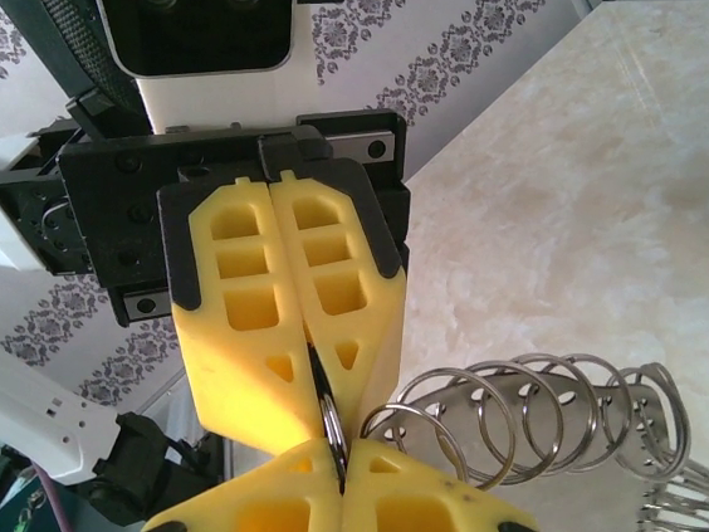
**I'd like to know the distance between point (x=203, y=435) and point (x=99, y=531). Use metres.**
Roughly 0.191 m

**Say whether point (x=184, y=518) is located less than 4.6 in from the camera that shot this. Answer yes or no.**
Yes

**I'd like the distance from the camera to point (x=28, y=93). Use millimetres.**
Roughly 597 mm

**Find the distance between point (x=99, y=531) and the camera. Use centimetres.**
Roughly 62.9 cm

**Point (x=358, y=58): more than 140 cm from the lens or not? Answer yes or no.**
No

